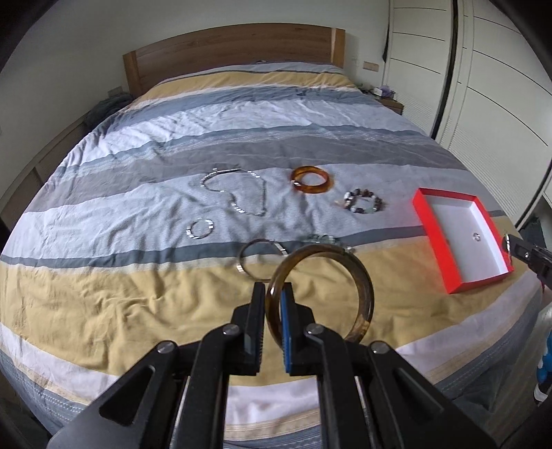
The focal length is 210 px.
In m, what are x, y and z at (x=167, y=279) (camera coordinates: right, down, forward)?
(-0.144, 0.064, 0.258)

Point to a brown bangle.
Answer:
(320, 294)

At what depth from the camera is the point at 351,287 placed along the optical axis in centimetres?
25.4

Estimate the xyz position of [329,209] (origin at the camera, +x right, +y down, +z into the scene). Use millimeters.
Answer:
(95, -39, 345)

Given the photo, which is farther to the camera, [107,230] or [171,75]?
[171,75]

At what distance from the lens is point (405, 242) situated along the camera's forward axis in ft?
0.968

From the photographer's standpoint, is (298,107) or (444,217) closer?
(444,217)

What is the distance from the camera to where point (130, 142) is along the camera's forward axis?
592mm

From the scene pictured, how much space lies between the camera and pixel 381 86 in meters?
1.540

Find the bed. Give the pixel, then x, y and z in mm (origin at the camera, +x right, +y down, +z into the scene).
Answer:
(103, 294), at (-255, 92, 232)

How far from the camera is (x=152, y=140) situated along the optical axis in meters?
0.565

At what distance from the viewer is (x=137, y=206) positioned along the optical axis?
1.148ft

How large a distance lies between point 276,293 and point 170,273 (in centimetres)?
20.8

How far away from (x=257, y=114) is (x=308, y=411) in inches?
31.62

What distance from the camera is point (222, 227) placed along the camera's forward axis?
314mm

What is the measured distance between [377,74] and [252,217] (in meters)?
2.165

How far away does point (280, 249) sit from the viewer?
0.296 m

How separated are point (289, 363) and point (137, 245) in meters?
0.320

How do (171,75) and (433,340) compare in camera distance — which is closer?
(433,340)
